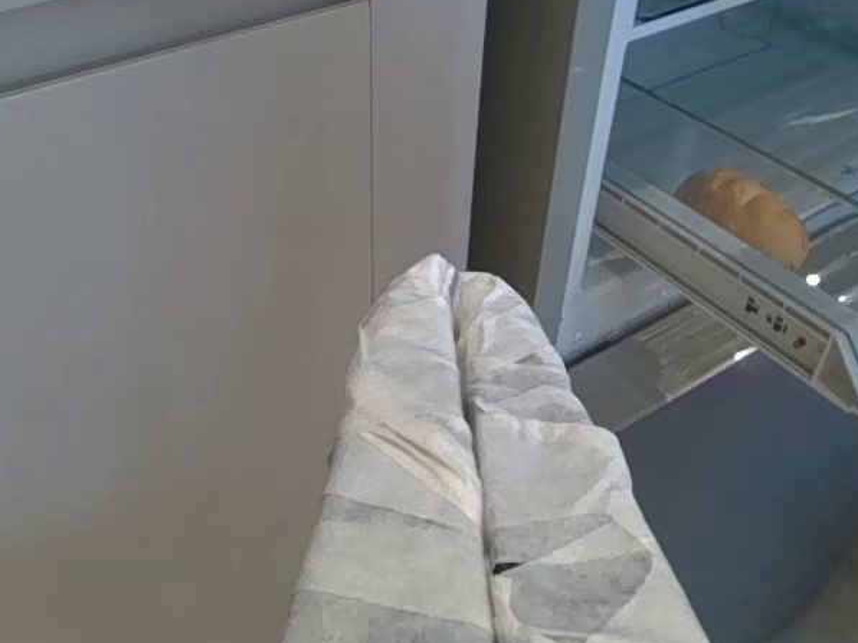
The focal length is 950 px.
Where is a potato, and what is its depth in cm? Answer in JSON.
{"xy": [723, 192], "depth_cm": 60.1}
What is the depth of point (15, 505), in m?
0.480
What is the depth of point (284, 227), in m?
0.471
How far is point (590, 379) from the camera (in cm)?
65.9
